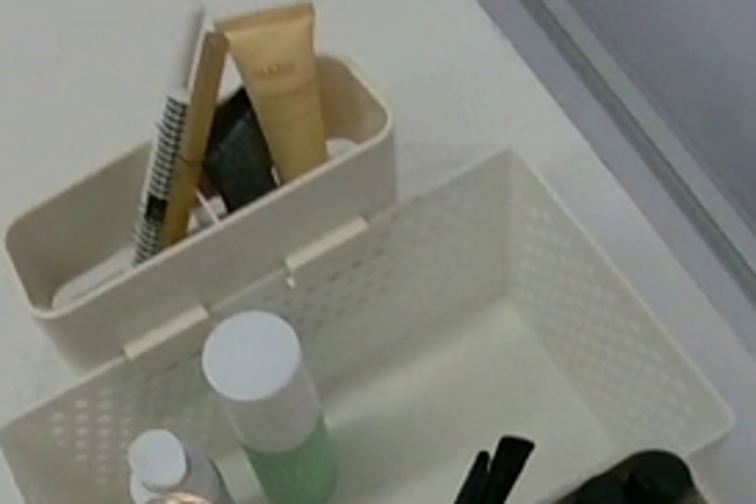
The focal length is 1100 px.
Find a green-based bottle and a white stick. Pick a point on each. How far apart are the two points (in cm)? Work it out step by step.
Green-based bottle: at (281, 408), depth ≈ 33.2 cm
White stick: at (170, 131), depth ≈ 33.0 cm
Difference in the image plane ≈ 9.0 cm
Depth difference = 33.2 - 33.0 = 0.2 cm
Total distance = √(difference in the image plane² + depth difference²) = √(9.0² + 0.2²) = 9.0 cm
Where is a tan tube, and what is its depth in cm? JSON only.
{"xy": [281, 87], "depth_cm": 33.3}
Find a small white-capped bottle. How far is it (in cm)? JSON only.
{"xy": [162, 469], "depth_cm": 32.8}
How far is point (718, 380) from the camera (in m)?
0.420
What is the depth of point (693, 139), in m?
0.494
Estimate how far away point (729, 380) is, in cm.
41.9
